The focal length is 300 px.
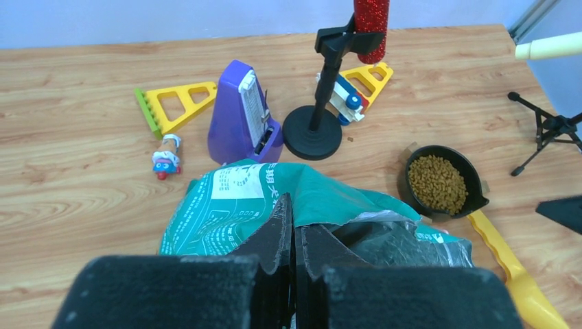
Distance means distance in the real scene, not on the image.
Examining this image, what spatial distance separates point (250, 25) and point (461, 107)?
0.467 metres

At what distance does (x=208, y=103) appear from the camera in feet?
1.775

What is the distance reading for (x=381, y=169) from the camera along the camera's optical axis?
0.533m

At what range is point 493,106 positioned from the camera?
619 millimetres

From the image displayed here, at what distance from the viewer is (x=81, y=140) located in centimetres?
49.9

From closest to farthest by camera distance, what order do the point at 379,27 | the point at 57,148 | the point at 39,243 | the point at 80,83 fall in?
1. the point at 379,27
2. the point at 39,243
3. the point at 57,148
4. the point at 80,83

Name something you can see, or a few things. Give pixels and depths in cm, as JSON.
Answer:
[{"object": "purple metronome", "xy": [243, 113], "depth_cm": 37.5}]

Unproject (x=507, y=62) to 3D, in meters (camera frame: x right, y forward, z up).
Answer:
(0.487, 0.677, 0.242)

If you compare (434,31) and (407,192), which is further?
(434,31)

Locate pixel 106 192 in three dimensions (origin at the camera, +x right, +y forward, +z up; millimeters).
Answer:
(-302, 469, -40)

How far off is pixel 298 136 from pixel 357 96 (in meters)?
0.122

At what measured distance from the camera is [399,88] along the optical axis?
0.613 meters

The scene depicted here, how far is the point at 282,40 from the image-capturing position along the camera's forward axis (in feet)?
2.084

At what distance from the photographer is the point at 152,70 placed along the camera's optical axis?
570 millimetres

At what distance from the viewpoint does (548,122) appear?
54.9cm

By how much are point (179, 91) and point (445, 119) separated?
1.698 ft

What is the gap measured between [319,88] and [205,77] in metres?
0.269

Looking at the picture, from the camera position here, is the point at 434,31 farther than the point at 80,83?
Yes
